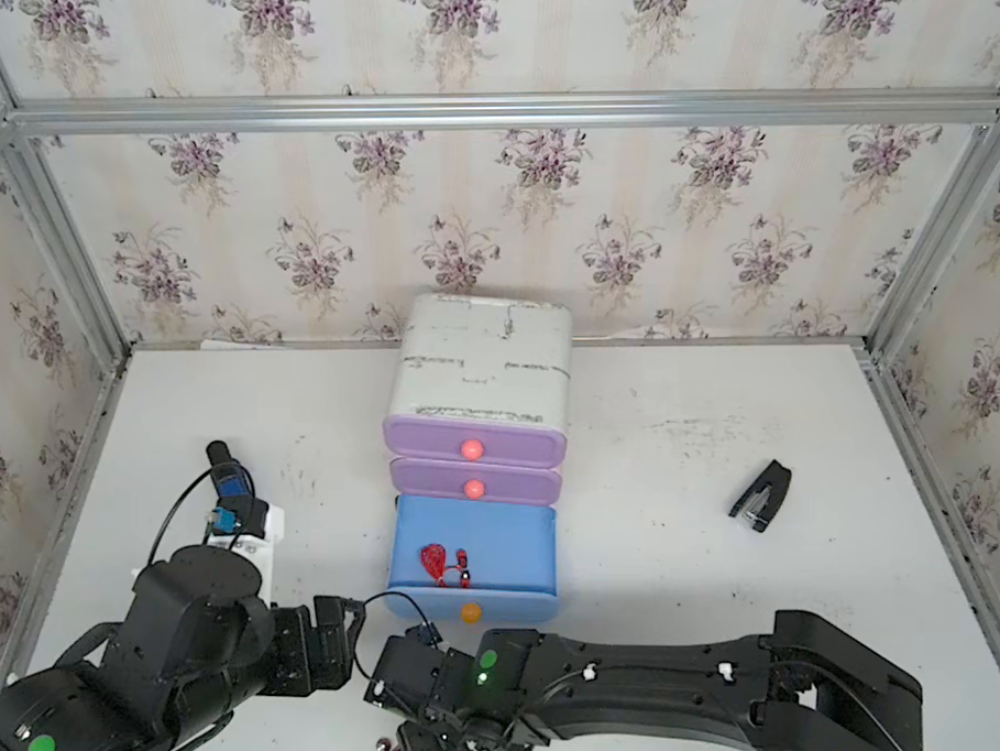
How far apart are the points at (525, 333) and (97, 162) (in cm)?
59.7
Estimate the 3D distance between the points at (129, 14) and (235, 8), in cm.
11.8
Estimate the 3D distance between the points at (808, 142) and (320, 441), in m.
0.753
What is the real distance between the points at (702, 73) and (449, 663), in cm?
74.9
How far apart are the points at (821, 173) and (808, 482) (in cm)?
41.2
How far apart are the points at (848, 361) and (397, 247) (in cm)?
70.6
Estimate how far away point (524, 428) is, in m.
0.846
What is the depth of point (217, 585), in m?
0.472
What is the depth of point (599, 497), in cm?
106.1
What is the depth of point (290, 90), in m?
0.971
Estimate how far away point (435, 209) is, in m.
1.097
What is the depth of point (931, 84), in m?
0.967
